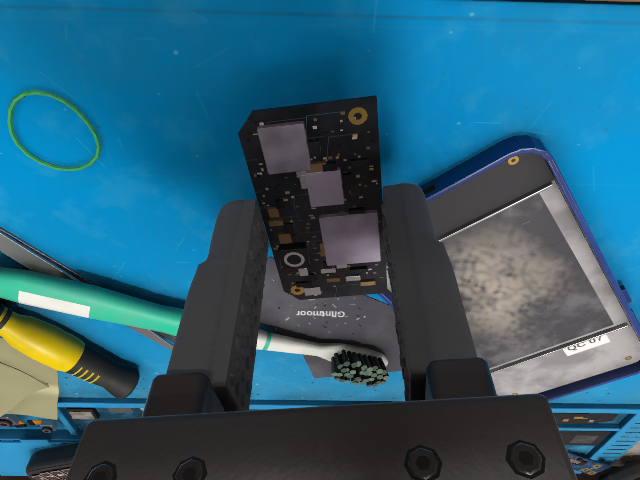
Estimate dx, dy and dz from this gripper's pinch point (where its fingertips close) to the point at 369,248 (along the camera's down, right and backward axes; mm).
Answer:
(9, 14, -6)

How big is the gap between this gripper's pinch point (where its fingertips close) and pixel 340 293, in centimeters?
3.3

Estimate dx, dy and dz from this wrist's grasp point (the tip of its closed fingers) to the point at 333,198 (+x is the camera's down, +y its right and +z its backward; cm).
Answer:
(-0.4, 0.3, 0.7)

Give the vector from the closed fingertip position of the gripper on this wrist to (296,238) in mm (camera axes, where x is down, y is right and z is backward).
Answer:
(6, -7, -5)

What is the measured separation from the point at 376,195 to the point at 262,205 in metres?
0.031

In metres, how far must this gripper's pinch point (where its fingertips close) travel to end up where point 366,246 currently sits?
0.016

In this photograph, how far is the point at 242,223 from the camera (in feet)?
0.390

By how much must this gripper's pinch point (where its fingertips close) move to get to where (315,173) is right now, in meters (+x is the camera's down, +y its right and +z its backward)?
(-0.010, -0.002, 0.012)

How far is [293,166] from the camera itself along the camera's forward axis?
0.382 ft

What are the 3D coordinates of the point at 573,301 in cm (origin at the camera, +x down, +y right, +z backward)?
(2.5, 10.5, -19.5)

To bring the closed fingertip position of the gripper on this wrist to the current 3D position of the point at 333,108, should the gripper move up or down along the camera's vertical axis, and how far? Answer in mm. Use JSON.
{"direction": "up", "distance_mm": 23}

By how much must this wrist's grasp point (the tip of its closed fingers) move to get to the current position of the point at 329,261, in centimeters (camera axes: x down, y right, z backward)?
(1.3, 0.2, -1.0)

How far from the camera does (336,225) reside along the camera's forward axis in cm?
13.0

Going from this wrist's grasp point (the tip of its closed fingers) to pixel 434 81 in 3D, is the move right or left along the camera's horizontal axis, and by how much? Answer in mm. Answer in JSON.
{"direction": "right", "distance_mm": 31}

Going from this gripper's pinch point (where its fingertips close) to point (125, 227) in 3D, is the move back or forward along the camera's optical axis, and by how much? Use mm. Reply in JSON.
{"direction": "forward", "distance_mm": 40}

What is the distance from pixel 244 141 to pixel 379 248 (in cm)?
4.9

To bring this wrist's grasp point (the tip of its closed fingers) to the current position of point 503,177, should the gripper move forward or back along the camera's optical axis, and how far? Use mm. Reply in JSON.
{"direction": "forward", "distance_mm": 21}

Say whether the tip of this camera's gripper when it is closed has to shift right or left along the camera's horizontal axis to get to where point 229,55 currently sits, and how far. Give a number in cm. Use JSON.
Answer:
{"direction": "left", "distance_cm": 2.5}

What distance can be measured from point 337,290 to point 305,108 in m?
0.064

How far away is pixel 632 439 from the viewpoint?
0.295 metres
